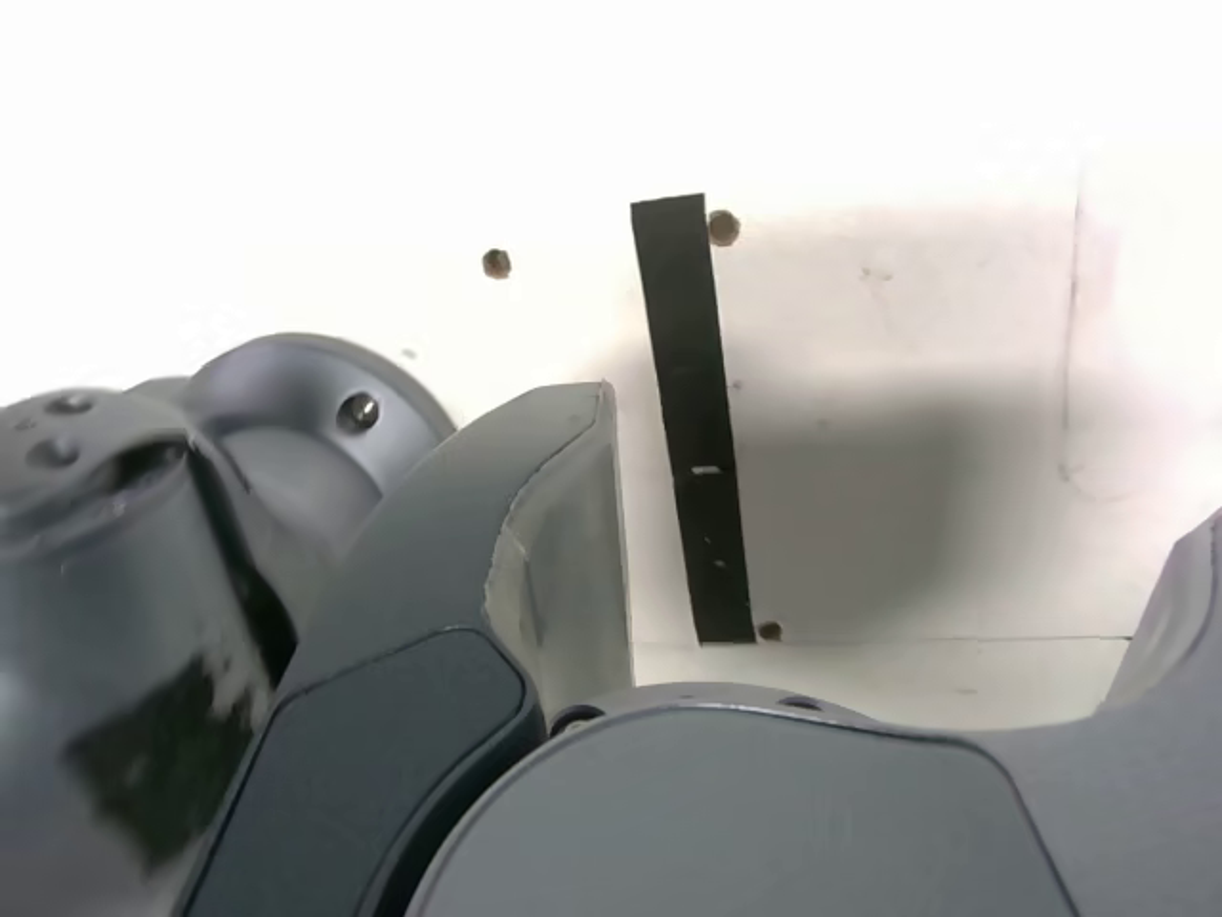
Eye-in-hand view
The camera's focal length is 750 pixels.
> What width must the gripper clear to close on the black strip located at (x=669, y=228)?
The physical width of the black strip located at (x=669, y=228) comes out to 0.019 metres.
